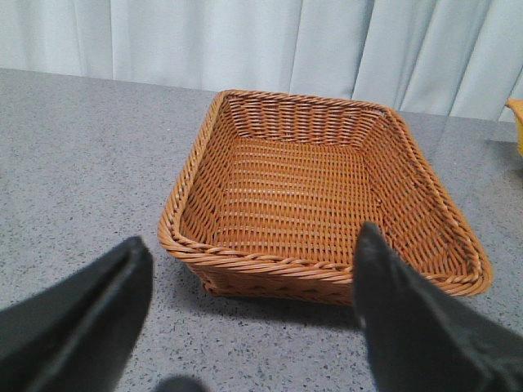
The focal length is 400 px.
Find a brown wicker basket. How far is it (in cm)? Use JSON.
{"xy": [283, 175], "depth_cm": 47.2}
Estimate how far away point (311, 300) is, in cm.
31.7
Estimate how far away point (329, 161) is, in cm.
51.4
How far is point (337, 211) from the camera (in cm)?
42.0
